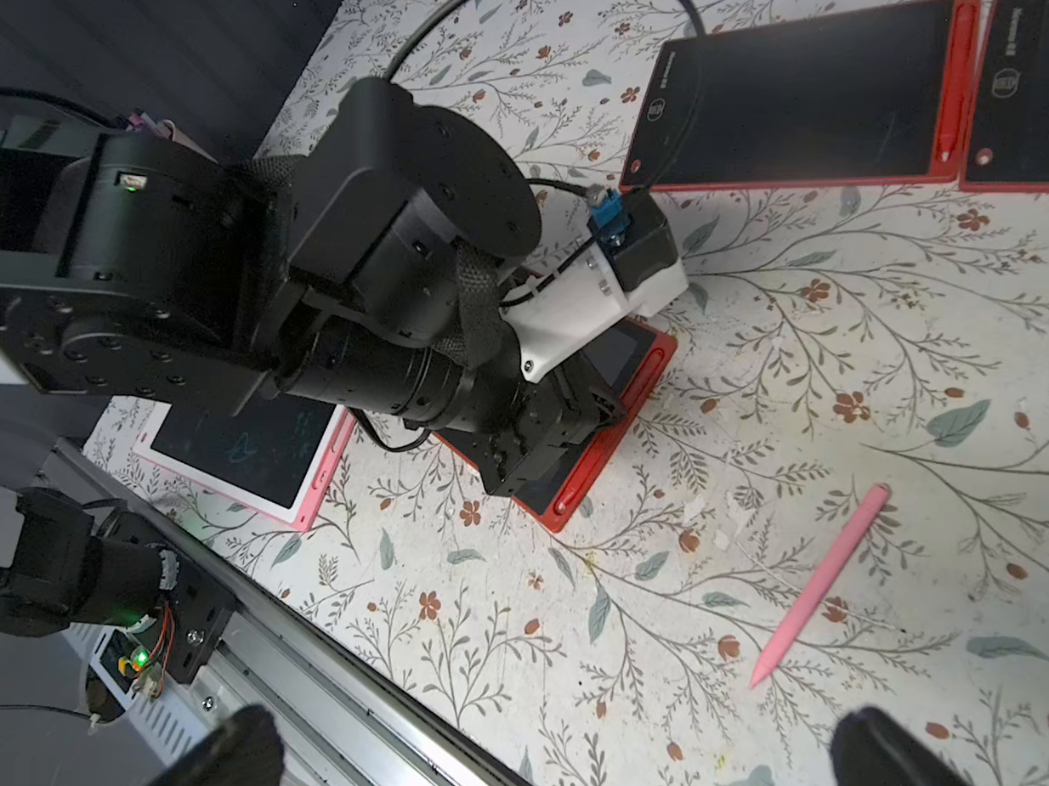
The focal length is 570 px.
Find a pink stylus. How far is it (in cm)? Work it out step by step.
Position in the image: (876, 496)
Edge pixels: (750, 687), (885, 486)
Apparent size = √((885 - 750)² + (687 - 486)²) = 242 px
Real size ≈ 12.0 cm
Distance = focal length × real size / apparent size = 570 × 12.0 / 242 = 28.3 cm
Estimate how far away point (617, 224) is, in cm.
25.1
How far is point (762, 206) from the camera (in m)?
0.390
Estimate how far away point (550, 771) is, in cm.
31.8
